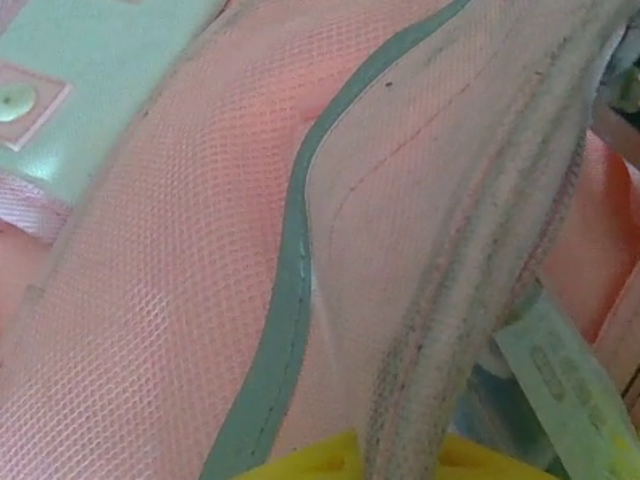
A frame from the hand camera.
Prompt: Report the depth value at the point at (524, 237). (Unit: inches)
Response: Depth: 3.0 in.

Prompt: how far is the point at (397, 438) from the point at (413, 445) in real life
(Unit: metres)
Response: 0.002 m or so.

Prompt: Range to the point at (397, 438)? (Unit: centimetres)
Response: The point at (397, 438) sits about 7.2 cm away.

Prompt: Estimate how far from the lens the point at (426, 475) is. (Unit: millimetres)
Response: It's about 73 mm away.

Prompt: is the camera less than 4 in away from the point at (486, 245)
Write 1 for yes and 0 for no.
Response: 1

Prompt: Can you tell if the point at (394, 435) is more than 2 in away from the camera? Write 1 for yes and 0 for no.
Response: 1

